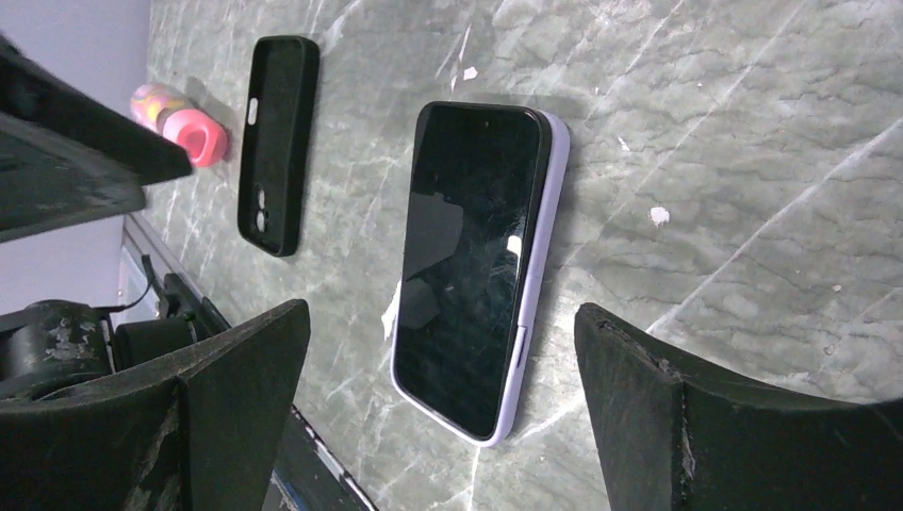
which object is closer to the fingertips, the black case located at [286, 53] or the phone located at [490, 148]? just the name please.
Answer: the phone
Looking through the camera, how would the black case located at [286, 53] have to move, left/right, up/down and forward/back, to end up at the lilac case located at [559, 153]?
Answer: right 160 millimetres; down 102 millimetres; back 144 millimetres
